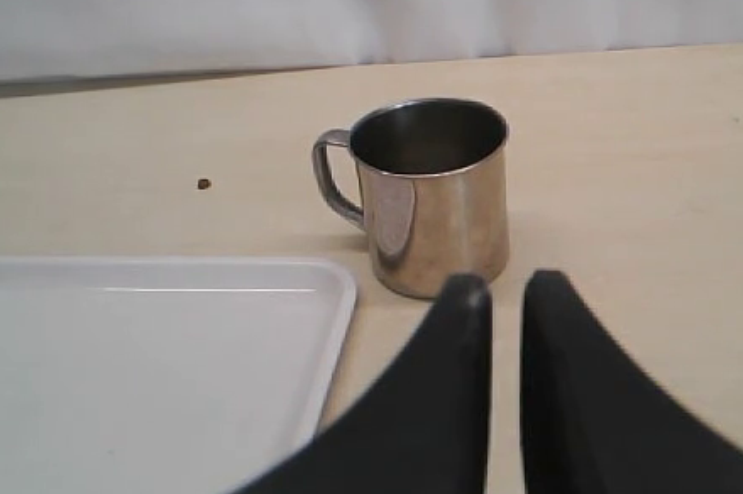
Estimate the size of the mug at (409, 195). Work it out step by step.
Actual size: about 10.5 cm
Edge pixels: (409, 100), (411, 295)
Apparent size = sqrt((411 - 409)^2 + (295 - 100)^2) = 195 px
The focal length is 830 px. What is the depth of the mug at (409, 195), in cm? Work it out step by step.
Depth = focal length * actual size / apparent size = 830 * 10.5 / 195 = 44.7 cm
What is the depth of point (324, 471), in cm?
6.5
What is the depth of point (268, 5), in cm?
67.1
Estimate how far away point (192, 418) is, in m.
0.372
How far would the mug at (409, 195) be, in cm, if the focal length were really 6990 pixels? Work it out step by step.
Depth = focal length * actual size / apparent size = 6990 * 10.5 / 195 = 376.4 cm
